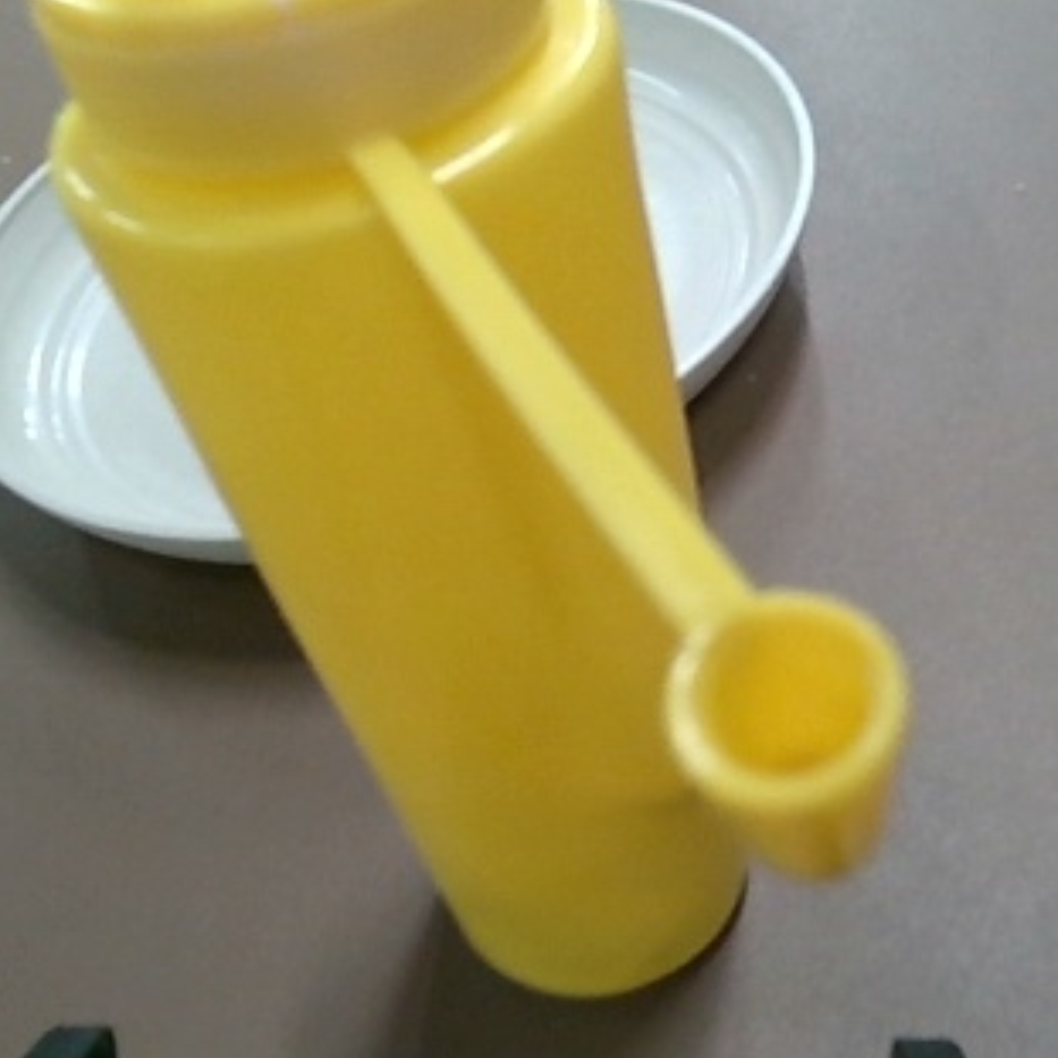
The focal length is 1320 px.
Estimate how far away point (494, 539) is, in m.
0.113
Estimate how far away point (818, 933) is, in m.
0.193
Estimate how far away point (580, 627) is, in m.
0.124
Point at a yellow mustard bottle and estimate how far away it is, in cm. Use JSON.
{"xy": [348, 175], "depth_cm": 8.9}
